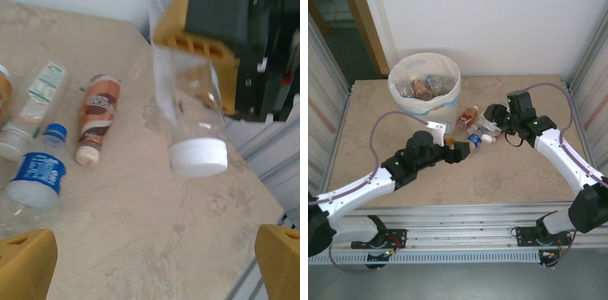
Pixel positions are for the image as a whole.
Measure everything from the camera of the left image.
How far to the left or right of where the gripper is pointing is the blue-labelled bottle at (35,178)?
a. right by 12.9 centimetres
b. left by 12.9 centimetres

b

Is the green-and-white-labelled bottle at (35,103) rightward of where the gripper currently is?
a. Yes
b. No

b

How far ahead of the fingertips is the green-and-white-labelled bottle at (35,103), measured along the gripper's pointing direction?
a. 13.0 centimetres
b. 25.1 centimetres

b

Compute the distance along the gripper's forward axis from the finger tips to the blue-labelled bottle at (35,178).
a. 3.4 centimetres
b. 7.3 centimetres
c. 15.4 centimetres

c

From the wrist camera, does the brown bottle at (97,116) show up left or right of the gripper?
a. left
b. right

a

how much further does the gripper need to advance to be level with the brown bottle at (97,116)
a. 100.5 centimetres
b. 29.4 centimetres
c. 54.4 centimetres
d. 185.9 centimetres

b

